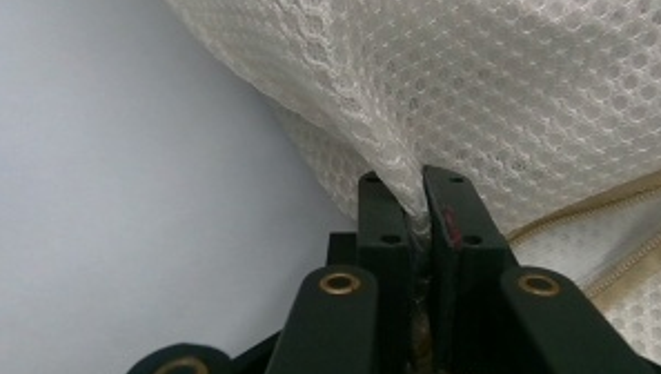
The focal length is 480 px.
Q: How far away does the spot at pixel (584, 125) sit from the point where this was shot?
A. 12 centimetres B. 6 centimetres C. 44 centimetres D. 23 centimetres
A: A.
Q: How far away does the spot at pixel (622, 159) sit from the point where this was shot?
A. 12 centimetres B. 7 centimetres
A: A.
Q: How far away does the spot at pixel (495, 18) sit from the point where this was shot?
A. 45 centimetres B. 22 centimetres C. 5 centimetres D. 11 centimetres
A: D.
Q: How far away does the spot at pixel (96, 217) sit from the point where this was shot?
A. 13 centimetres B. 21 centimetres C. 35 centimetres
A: A.
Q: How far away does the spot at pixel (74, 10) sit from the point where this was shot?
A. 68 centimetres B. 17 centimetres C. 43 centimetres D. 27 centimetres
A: B.
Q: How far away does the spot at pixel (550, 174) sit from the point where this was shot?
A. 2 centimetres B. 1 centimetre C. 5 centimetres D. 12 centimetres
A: D.
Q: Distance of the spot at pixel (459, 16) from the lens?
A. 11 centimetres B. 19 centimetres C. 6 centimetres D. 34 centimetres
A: A.
